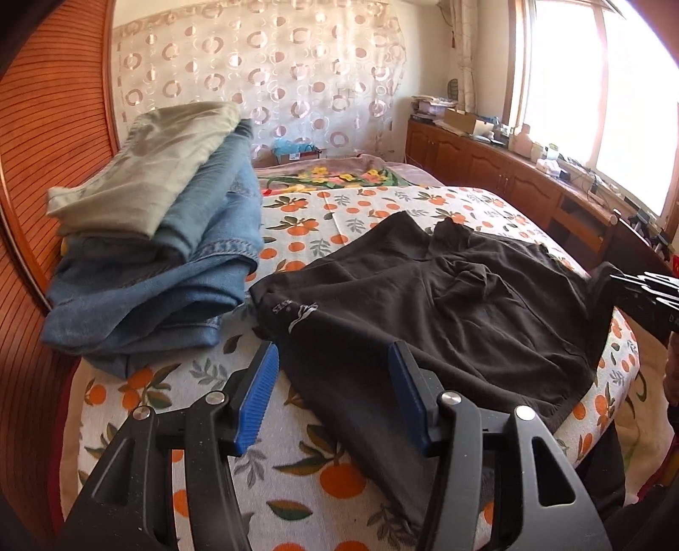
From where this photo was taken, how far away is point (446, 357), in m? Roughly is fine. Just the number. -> 0.17
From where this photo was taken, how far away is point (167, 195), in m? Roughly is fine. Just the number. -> 0.12
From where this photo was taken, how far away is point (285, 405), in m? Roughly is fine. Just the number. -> 0.15
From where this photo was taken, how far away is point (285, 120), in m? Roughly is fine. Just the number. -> 1.58
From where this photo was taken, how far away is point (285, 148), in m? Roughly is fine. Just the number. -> 1.66
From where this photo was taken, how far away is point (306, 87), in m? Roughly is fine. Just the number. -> 1.45
